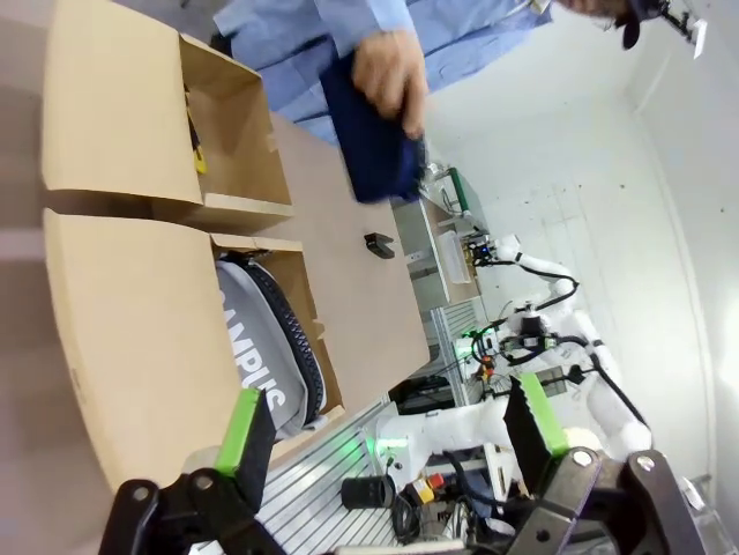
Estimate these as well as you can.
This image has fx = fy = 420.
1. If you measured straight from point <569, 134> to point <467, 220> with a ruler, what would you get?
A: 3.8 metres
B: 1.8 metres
B
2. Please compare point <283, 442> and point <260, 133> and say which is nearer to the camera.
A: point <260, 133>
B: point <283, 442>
B
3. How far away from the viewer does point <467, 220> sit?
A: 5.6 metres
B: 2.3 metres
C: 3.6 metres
B
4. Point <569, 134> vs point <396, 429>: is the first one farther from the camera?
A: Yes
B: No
A
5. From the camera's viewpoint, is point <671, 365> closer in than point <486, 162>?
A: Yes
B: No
A
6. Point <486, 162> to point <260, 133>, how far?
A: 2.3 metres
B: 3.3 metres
B
